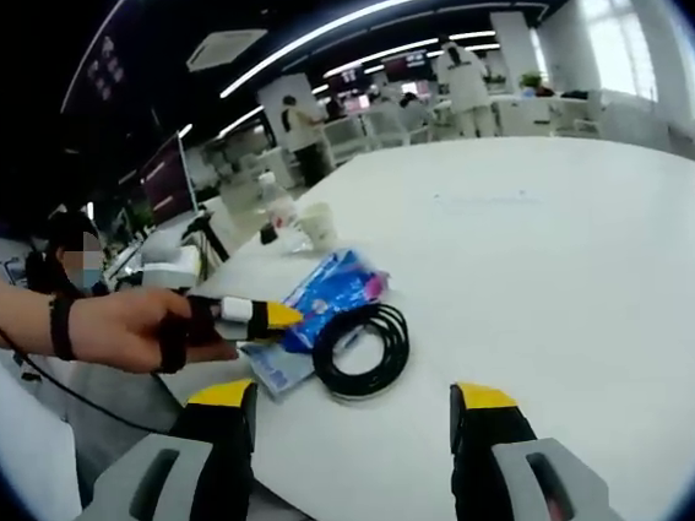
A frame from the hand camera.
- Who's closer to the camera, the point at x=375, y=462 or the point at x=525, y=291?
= point at x=375, y=462
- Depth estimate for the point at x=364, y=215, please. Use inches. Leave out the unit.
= 23.5
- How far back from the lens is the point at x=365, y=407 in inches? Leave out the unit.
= 9.0
